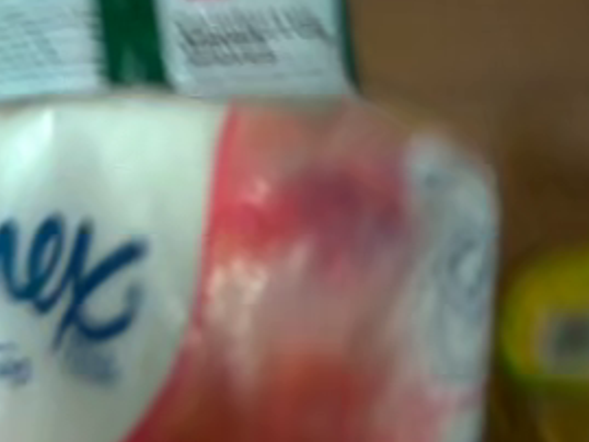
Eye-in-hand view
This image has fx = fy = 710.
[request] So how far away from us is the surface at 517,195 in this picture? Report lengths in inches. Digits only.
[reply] 9.9
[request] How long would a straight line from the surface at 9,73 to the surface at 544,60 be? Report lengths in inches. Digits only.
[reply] 7.3
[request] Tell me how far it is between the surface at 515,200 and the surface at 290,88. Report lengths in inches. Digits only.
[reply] 3.5
